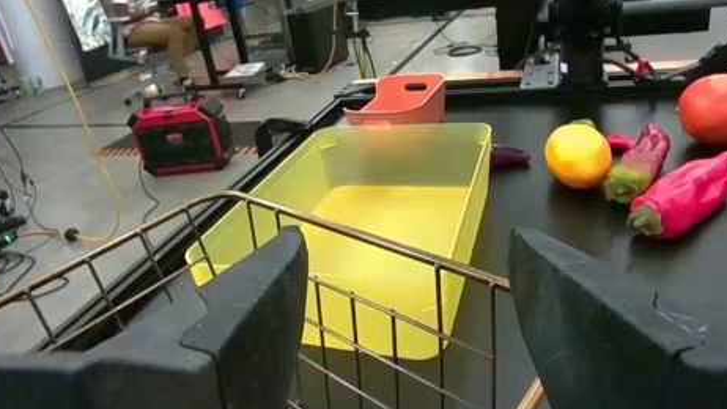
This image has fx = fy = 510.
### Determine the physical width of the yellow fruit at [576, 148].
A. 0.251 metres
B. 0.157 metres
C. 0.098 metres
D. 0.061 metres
D. 0.061 metres

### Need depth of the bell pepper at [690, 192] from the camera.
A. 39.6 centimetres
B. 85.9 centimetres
A. 39.6 centimetres

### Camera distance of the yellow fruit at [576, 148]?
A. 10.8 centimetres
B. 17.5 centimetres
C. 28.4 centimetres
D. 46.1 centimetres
D. 46.1 centimetres

